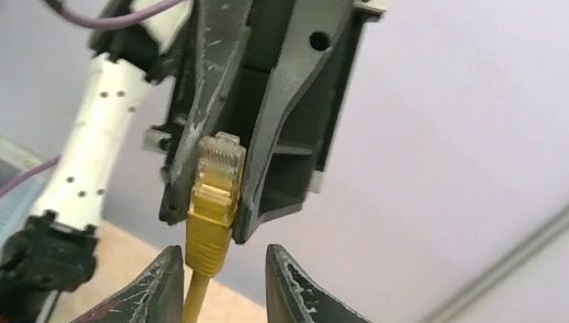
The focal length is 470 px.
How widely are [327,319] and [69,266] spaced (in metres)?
0.453

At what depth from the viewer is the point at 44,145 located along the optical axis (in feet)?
2.487

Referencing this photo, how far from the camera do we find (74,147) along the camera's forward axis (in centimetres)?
49.5

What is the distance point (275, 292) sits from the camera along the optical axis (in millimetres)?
113

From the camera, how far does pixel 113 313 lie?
0.086m

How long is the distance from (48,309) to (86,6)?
42.4 centimetres

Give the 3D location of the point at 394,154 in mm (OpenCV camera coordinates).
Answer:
(187, -10, 839)

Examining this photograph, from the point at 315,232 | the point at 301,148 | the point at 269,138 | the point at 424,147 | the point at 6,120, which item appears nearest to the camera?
the point at 269,138

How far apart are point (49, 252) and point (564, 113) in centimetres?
81.9

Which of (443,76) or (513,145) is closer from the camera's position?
(443,76)

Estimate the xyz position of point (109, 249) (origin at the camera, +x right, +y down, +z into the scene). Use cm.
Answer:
(-27.8, 13.9, 72.3)

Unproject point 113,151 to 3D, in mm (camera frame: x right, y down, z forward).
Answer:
(-192, -11, 515)

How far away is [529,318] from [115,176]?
0.789 metres

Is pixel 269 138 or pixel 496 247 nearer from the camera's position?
pixel 269 138

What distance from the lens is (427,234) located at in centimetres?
92.6

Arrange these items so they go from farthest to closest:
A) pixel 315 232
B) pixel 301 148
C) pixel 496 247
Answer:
1. pixel 496 247
2. pixel 315 232
3. pixel 301 148

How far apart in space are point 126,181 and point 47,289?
32.8 centimetres

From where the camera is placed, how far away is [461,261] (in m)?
0.965

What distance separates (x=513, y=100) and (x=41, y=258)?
745mm

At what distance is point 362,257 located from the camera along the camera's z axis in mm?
936

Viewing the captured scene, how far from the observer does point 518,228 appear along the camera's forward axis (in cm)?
94.1

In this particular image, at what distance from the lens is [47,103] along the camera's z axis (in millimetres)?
728
